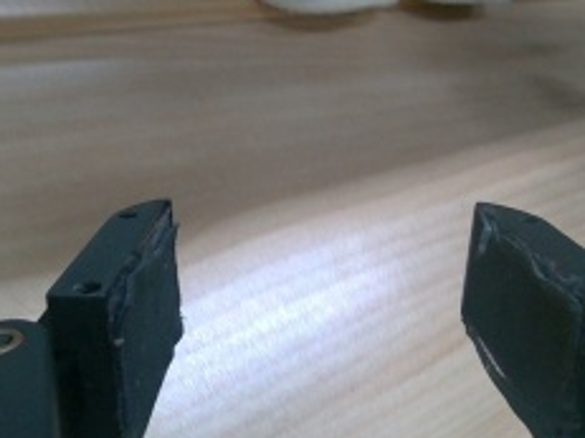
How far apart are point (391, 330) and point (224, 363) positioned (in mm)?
59

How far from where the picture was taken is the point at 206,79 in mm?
228

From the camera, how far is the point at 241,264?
0.590ft

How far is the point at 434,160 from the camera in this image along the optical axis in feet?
0.80

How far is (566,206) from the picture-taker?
25.4 cm

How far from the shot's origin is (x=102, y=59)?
21.6cm

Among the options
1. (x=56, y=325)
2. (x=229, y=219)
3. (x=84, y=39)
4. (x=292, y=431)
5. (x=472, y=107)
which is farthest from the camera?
(x=472, y=107)

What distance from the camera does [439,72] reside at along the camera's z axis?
288mm

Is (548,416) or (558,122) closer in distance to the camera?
(548,416)

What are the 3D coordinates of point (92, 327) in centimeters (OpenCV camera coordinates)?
(-2.8, 1.5, 7.4)

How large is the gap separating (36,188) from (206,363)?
0.254 feet

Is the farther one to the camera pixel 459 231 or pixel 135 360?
pixel 459 231

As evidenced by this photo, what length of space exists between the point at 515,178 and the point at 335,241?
10.7cm

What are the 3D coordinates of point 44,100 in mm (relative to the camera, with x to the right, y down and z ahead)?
(-87, -42, 195)

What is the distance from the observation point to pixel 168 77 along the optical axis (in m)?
0.22

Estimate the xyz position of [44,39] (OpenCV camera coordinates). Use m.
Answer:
(-0.095, -0.068, 0.213)

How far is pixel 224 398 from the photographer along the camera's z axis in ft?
0.49

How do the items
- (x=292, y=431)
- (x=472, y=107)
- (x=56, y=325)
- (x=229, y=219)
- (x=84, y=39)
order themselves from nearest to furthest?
1. (x=56, y=325)
2. (x=292, y=431)
3. (x=229, y=219)
4. (x=84, y=39)
5. (x=472, y=107)

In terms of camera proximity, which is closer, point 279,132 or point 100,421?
point 100,421

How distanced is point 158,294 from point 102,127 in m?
0.12

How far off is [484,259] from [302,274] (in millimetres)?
88

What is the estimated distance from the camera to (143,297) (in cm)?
8.6
